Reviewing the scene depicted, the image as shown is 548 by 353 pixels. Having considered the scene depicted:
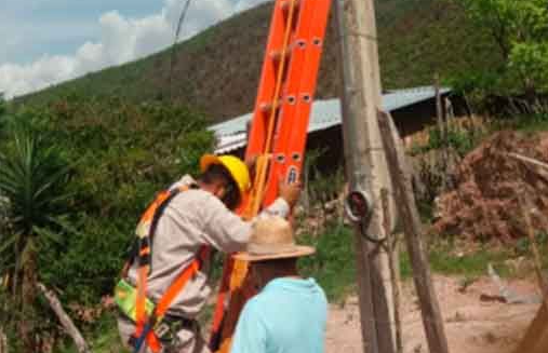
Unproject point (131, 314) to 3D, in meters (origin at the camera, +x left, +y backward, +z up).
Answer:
(0.74, -4.82, -0.72)

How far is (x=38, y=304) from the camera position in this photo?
10018mm

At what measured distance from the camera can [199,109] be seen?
1524cm

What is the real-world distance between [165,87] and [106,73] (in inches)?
1638

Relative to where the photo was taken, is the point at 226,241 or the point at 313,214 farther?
the point at 313,214

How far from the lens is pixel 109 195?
11365 millimetres

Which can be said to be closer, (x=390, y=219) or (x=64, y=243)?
(x=390, y=219)

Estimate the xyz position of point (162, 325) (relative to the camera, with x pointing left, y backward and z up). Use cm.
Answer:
(57, -475, -76)

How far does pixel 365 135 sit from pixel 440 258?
7.24 metres

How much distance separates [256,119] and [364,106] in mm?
1143

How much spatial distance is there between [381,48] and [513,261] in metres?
30.6

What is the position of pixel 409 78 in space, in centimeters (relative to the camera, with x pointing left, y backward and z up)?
(-510, -3530, 371)

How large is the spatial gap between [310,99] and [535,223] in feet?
18.1

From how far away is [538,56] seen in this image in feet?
48.6

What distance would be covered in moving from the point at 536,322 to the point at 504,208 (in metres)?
7.73

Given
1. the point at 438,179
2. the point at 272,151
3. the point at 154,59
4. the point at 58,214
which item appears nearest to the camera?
the point at 272,151

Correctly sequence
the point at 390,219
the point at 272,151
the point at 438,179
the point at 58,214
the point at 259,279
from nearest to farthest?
the point at 259,279
the point at 390,219
the point at 272,151
the point at 58,214
the point at 438,179

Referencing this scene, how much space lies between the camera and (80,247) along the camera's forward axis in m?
10.6

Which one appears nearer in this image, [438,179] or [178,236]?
[178,236]

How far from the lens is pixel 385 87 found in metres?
33.5

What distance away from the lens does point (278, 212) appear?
4.44 meters

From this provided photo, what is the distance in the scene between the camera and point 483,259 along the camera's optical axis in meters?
10.7

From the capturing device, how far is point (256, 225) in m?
3.52
